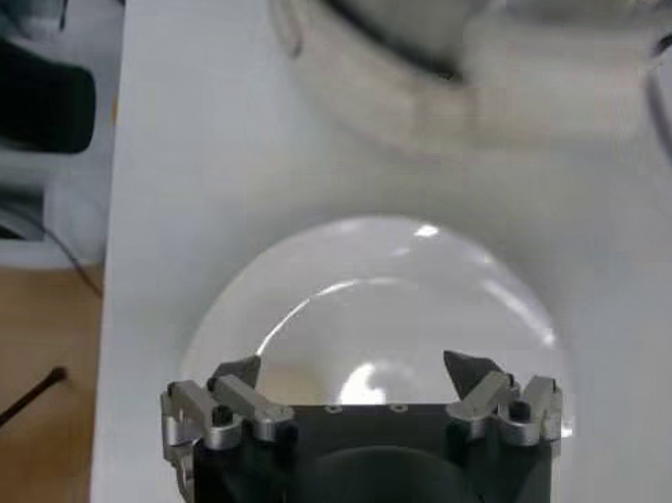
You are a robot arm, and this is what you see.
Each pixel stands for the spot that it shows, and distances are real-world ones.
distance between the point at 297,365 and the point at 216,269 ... 10.0 cm
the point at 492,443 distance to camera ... 14.7 cm
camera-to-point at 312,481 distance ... 12.6 cm
